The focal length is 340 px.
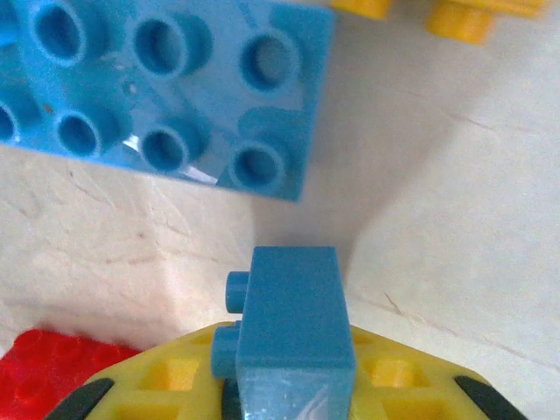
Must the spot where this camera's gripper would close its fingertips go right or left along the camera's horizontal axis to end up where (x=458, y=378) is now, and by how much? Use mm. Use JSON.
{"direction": "right", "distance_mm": 31}

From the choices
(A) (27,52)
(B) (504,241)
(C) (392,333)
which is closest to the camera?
(A) (27,52)

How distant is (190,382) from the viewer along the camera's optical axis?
0.071 metres

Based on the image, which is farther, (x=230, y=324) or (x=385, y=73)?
(x=230, y=324)

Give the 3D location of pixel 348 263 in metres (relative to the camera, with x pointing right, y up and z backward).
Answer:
(0.019, -0.014, -0.091)

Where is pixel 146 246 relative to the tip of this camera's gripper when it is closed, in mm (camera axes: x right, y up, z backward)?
(-40, 25, -9)

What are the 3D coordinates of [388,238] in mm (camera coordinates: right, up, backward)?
(28, -7, -85)

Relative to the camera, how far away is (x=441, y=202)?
0.077m

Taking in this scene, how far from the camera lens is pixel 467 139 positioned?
0.228 ft

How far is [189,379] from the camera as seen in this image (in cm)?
7.1

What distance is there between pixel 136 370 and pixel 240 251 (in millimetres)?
40

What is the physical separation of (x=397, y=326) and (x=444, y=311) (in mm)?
13

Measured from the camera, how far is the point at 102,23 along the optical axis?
52 millimetres

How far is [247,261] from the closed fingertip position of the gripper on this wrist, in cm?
2.3

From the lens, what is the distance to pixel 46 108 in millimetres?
61

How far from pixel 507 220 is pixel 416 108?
34mm

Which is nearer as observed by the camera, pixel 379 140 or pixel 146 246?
pixel 379 140

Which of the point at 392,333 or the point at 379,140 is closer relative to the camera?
the point at 379,140

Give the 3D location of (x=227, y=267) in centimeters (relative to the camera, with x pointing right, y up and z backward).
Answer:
(-1.4, -1.6, -10.0)

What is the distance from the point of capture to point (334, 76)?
0.225ft

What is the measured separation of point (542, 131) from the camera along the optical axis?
0.066 meters

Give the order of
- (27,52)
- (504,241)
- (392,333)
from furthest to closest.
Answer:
(392,333)
(504,241)
(27,52)

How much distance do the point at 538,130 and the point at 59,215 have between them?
0.123 m

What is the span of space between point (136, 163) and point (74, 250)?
0.214 ft

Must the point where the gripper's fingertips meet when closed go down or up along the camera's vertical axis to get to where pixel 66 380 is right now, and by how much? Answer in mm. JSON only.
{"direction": "down", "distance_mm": 22}

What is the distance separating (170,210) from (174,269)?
2.1 centimetres

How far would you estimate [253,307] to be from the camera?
65 mm
